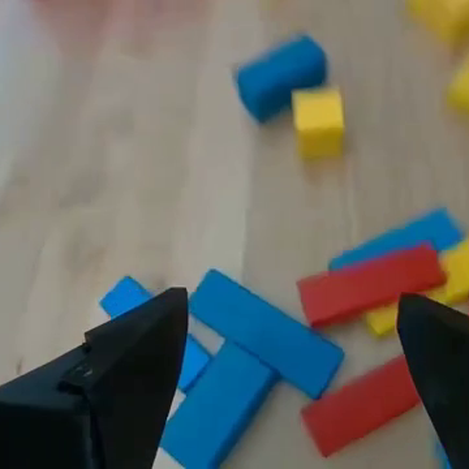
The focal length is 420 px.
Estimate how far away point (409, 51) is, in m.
0.319
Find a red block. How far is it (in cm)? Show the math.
Pixel: (344, 416)
Endpoints: (350, 384), (376, 429)
Size in pixels = sqrt((376 - 350)^2 + (429 - 384)^2) = 52 px
Actual size: about 2.4 cm
Depth = focal length * actual size / size in pixels = 420 * 2.4 / 52 = 19.4 cm
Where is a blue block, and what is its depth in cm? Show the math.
Pixel: (292, 349)
Endpoints: (198, 287), (332, 377)
Size in pixels = sqrt((332 - 198)^2 + (377 - 287)^2) = 161 px
Actual size: about 9.0 cm
Depth = focal length * actual size / size in pixels = 420 * 9.0 / 161 = 23.5 cm
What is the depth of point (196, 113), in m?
0.320
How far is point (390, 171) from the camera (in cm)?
27.9
